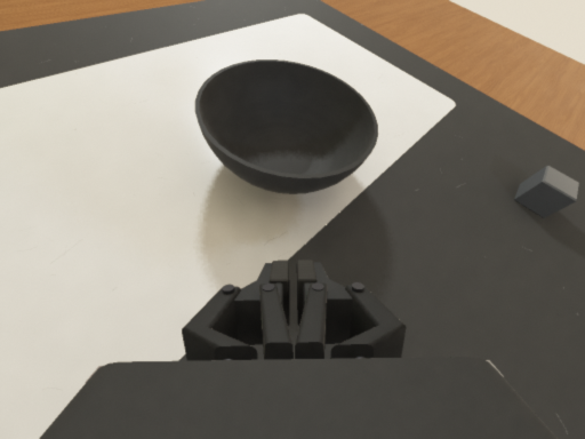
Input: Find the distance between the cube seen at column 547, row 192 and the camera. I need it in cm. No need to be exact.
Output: 22
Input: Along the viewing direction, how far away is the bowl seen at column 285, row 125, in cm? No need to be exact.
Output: 24
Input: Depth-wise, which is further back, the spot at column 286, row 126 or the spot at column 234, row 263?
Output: spot at column 286, row 126
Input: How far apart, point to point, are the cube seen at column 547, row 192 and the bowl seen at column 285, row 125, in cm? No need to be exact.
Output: 25
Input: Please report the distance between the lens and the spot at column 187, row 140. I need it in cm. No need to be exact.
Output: 22
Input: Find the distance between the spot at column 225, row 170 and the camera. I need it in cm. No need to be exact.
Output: 21
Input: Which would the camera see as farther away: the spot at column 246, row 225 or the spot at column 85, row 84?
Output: spot at column 85, row 84
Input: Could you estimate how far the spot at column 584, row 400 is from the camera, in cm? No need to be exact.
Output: 16
